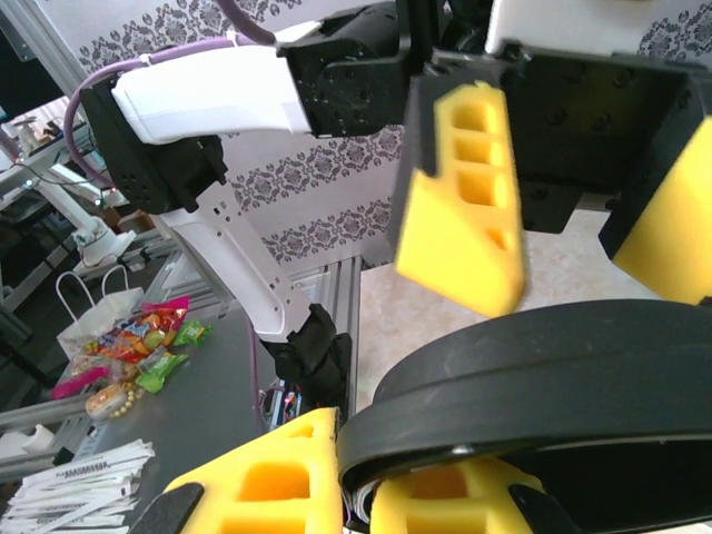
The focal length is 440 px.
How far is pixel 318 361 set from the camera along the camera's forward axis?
0.545 m

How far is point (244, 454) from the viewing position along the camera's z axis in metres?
0.072

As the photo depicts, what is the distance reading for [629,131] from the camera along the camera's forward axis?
0.497ft

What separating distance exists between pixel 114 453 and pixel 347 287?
0.461 m

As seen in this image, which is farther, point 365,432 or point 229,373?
point 229,373

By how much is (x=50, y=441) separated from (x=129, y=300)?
15.39 inches

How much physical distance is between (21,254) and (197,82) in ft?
12.103

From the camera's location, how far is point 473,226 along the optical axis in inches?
4.08

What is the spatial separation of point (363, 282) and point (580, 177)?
64.3cm

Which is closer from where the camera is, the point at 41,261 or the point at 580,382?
the point at 580,382

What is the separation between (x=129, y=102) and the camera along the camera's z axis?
338mm

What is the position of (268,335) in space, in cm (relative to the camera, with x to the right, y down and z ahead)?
(-10.3, 7.5, 51.5)

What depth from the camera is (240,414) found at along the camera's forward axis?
65.8cm

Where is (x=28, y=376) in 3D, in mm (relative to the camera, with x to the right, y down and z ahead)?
(-1789, 572, 2361)

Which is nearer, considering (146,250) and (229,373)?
(229,373)

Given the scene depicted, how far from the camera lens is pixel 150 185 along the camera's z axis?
1.238 feet

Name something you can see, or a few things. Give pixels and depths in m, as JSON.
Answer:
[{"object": "black plastic lid", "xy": [557, 388], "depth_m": 0.049}]

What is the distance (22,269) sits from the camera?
10.355ft
